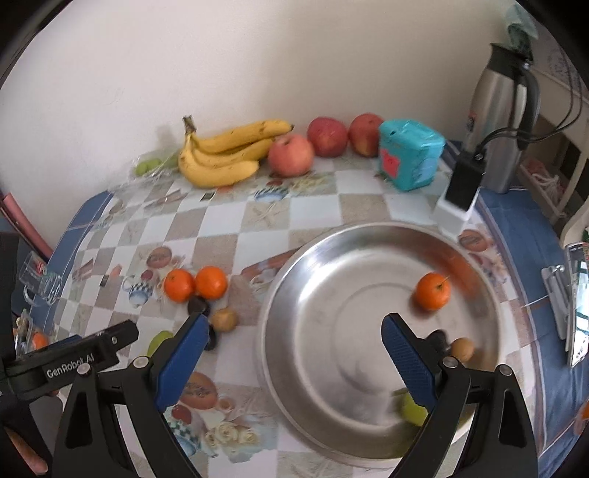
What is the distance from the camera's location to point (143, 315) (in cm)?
24.1

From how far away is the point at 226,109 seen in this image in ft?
1.254

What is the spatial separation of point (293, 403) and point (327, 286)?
120 mm

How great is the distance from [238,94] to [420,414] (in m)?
0.538

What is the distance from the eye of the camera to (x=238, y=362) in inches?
7.69

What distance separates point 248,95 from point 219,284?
0.370 m

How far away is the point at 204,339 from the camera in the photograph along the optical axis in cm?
10.3

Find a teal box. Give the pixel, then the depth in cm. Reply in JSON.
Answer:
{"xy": [411, 154], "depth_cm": 24.3}

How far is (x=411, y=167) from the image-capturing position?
257 millimetres

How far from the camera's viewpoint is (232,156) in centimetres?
36.7

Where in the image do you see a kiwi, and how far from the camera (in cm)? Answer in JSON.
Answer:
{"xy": [462, 348], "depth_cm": 14.5}

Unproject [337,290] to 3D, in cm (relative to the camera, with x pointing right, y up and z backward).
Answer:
(4.5, -3.8, -22.3)

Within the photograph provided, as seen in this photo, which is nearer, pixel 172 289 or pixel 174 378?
pixel 174 378

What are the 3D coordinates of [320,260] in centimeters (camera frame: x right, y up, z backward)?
(2.7, -0.7, -22.7)

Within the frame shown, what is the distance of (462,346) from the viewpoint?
0.477ft

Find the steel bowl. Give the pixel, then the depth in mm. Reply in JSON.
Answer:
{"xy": [317, 294], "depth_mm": 223}

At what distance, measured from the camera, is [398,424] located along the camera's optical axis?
13.5cm

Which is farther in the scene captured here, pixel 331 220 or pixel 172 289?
pixel 331 220

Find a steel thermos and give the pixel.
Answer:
(503, 121)

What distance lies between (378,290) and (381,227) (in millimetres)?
66

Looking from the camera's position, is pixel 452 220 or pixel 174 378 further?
pixel 452 220

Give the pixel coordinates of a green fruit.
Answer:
[412,408]
